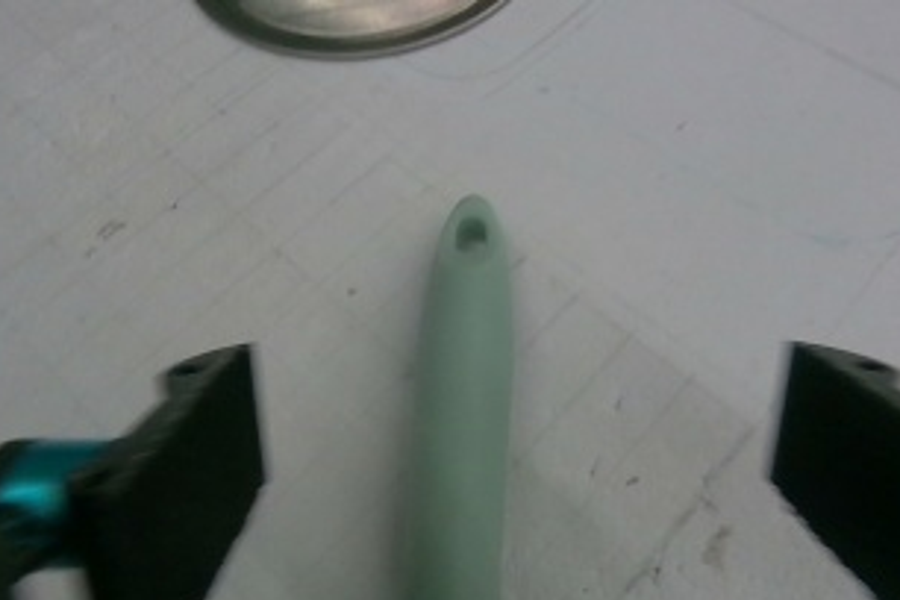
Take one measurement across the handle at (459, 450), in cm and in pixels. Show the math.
Actual size ≈ 2.5 cm
Opposite edges: (407, 448), (507, 453)
Apparent size = sqrt((507 - 407)^2 + (453 - 448)^2) = 100 px
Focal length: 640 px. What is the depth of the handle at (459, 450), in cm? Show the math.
Distance = focal length * actual size / apparent size = 640 * 2.5 / 100 = 16.0 cm
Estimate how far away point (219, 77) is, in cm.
22.5
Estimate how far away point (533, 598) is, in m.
0.150
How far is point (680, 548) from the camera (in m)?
0.153
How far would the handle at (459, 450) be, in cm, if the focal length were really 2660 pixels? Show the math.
Distance = focal length * actual size / apparent size = 2660 * 2.5 / 100 = 66.5 cm
